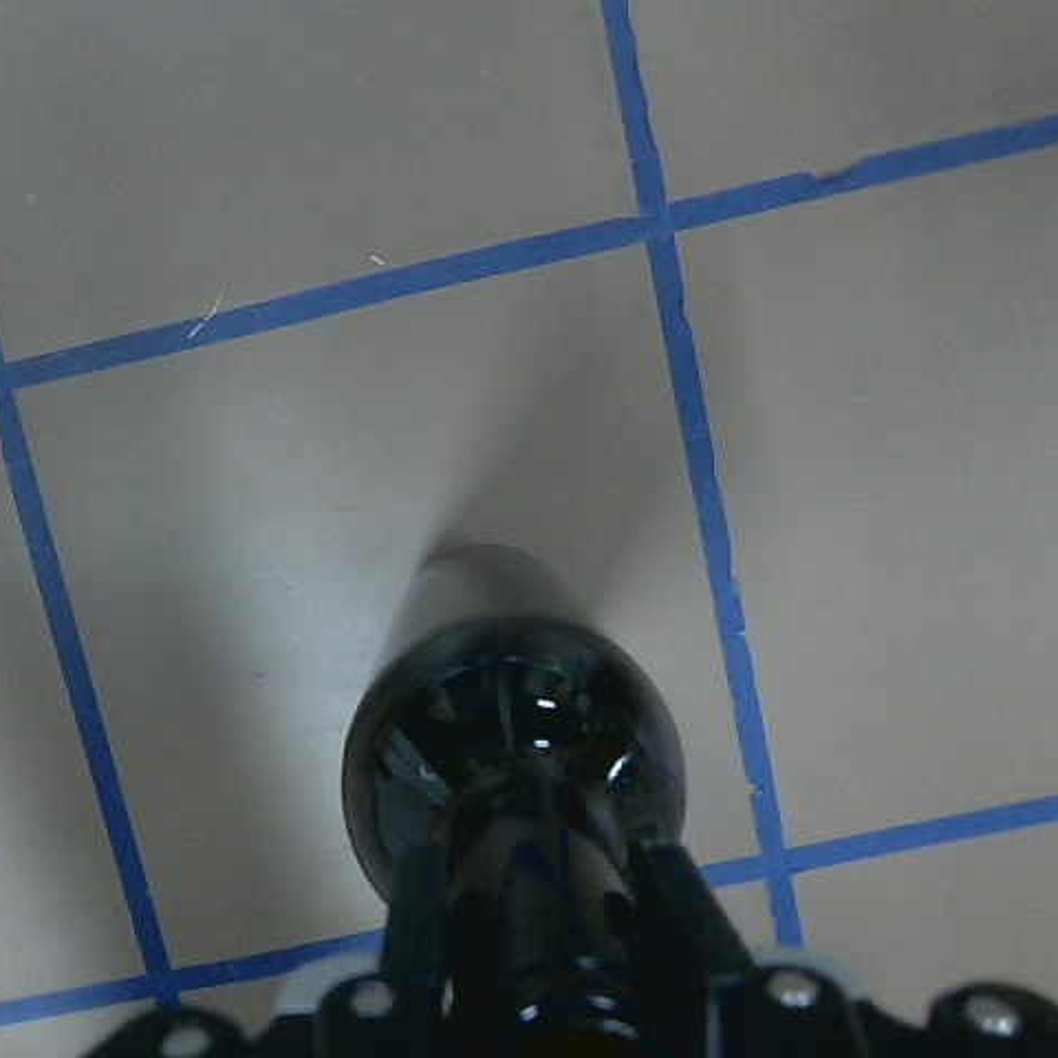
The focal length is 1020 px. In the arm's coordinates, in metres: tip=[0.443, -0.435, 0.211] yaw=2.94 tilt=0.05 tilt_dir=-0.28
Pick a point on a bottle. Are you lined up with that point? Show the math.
Bottle: at (519, 774)
Spot straight below the gripper: (544, 905)
Offset right in the picture ≈ -0.004 m
Offset up in the picture ≈ 0.009 m
Picture right, in the arm's axes = (cos(yaw), sin(yaw)) = (cos(2.94), sin(2.94)) = (-0.980, 0.200)
Picture up, in the arm's axes = (-sin(yaw), cos(yaw)) = (-0.200, -0.980)
Move = offset right * picture right + offset up * picture up = -0.004 * (-0.980, 0.200) + 0.009 * (-0.200, -0.980) = (0.002, -0.010) m
Target = tip + move = (0.443, -0.435) + (0.002, -0.010) = (0.445, -0.445) m
Distance to move = sqrt(0.002^2 + (-0.010)^2) = 0.010 m
Lined up (within 0.02 m)? 0.010 < 0.02, so yes
